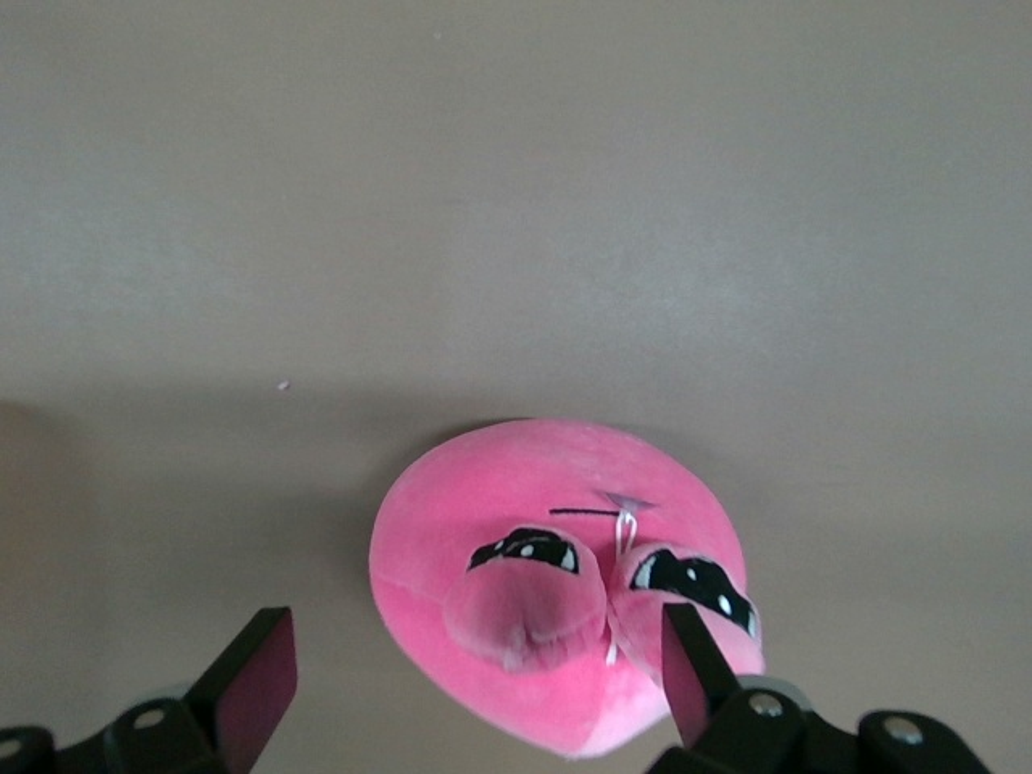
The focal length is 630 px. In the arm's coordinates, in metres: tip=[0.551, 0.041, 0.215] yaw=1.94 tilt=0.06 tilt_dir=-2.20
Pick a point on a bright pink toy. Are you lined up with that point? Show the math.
Bright pink toy: pixel (536, 544)
Spot straight below the gripper: (491, 558)
Offset right in the picture ≈ 0.016 m
Offset up in the picture ≈ 0.002 m
Picture right, in the arm's axes = (cos(yaw), sin(yaw)) = (cos(1.94), sin(1.94)) = (-0.361, 0.933)
Picture up, in the arm's axes = (-sin(yaw), cos(yaw)) = (-0.933, -0.361)
Move = offset right · picture right + offset up · picture up = 0.016 · (-0.361, 0.933) + 0.002 · (-0.933, -0.361) = (-0.008, 0.014) m
New position = tip + move = (0.551, 0.041) + (-0.008, 0.014) = (0.543, 0.055) m
Distance to move = √((-0.008)² + 0.014²) = 0.016 m
Lined up (within 0.02 m)? 0.016 < 0.02, so yes
